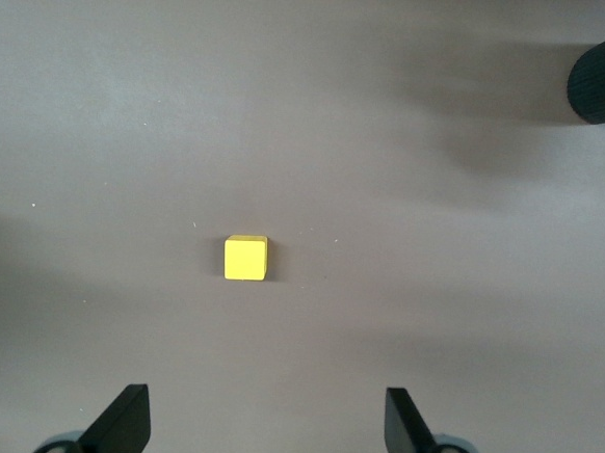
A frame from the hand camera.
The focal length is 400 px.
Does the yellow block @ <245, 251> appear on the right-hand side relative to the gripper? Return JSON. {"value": false}
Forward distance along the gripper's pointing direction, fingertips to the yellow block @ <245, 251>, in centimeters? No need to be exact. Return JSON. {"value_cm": 34}
